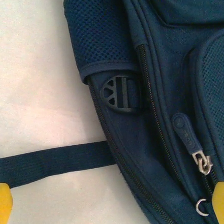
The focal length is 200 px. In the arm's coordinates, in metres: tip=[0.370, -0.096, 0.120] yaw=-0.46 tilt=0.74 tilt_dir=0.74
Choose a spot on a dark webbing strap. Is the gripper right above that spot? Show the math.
Dark webbing strap: pixel (42, 165)
Where the gripper would land: (78, 179)
Error right in the image ≈ -0.032 m
Error up in the image ≈ 0.013 m
Image right, in the arm's axes = (cos(yaw), sin(yaw)) = (cos(-0.46), sin(-0.46)) = (0.896, -0.444)
Image up, in the arm's axes = (-sin(yaw), cos(yaw)) = (0.444, 0.896)
Move = error right * image right + error up * image up = -0.032 * (0.896, -0.444) + 0.013 * (0.444, 0.896) = (-0.023, 0.026) m
Goal = tip + move = (0.370, -0.096) + (-0.023, 0.026) = (0.347, -0.070) m
Length of the move = sqrt((-0.023)^2 + 0.026^2) = 0.035 m
Lined up (within 0.02 m)? 0.035 >= 0.02, so no
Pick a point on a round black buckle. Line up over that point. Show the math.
Round black buckle: pixel (121, 94)
Where the gripper would land: (78, 179)
Error right in the image ≈ 0.025 m
Error up in the image ≈ 0.068 m
Image right, in the arm's axes = (cos(yaw), sin(yaw)) = (cos(-0.46), sin(-0.46)) = (0.896, -0.444)
Image up, in the arm's axes = (-sin(yaw), cos(yaw)) = (0.444, 0.896)
Move = error right * image right + error up * image up = 0.025 * (0.896, -0.444) + 0.068 * (0.444, 0.896) = (0.053, 0.050) m
Goal = tip + move = (0.370, -0.096) + (0.053, 0.050) = (0.423, -0.046) m
Length of the move = sqrt(0.053^2 + 0.050^2) = 0.073 m
Lined up before moving (within 0.02 m)? 0.073 >= 0.02, so no
